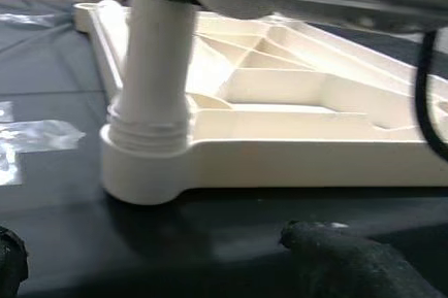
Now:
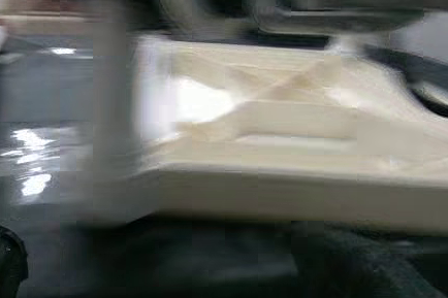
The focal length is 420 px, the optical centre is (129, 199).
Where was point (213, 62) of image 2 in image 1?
hidden
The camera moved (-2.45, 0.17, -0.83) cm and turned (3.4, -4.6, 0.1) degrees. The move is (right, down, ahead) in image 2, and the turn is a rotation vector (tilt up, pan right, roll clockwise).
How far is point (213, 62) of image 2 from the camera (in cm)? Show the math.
Match in image 1: hidden, so can't triangulate
Depth: about 46.5 cm
